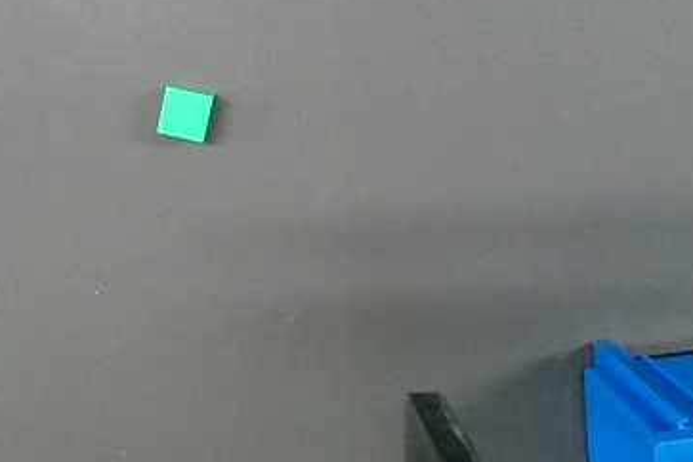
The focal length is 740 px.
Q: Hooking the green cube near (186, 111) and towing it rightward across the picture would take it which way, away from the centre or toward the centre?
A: Toward the centre
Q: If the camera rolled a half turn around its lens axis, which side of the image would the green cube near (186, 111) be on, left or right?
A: Right
